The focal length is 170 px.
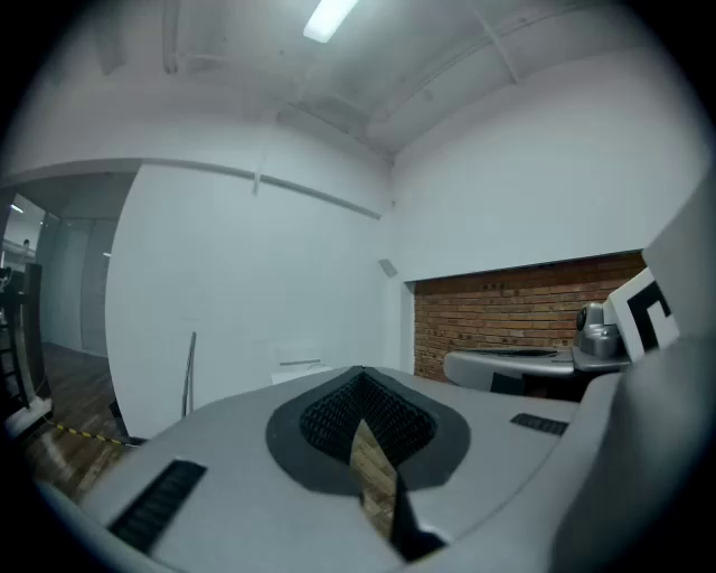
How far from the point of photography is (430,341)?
1477 mm

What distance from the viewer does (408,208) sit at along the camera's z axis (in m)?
1.633

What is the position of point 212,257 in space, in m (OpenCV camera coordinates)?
(-0.953, -0.171, 0.878)

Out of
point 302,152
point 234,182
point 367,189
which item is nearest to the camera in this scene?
point 234,182

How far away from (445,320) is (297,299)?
1254 mm

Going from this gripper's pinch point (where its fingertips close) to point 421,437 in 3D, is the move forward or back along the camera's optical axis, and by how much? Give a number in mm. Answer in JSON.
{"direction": "back", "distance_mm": 55}

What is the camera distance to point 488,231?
3.388 ft

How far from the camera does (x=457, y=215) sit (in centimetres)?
122.8

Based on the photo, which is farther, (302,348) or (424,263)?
(424,263)

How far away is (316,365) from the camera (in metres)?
1.187

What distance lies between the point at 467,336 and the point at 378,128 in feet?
7.608

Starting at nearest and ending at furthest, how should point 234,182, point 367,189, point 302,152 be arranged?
1. point 234,182
2. point 302,152
3. point 367,189

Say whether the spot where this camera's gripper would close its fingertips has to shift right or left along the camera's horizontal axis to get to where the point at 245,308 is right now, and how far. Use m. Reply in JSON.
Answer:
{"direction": "left", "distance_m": 0.761}

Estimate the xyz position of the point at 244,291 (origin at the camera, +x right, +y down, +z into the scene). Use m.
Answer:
(-0.761, 0.047, 0.987)

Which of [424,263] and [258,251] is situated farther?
[424,263]

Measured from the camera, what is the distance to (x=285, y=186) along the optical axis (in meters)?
1.186

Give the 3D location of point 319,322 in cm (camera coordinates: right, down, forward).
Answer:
(-31.3, 29.8, 126.5)

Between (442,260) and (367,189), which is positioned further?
(367,189)

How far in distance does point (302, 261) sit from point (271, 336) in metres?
0.590

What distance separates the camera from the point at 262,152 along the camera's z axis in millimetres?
1034

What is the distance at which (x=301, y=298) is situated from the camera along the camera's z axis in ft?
3.956

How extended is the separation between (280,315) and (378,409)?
1.181 metres

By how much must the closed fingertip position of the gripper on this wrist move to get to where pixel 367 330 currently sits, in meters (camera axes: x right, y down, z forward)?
(0.062, 0.373, 1.406)

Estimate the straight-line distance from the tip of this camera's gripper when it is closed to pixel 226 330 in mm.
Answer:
1193

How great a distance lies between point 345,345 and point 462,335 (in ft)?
3.242

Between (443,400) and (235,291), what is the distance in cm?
123.0

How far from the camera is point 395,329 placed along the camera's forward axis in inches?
62.36
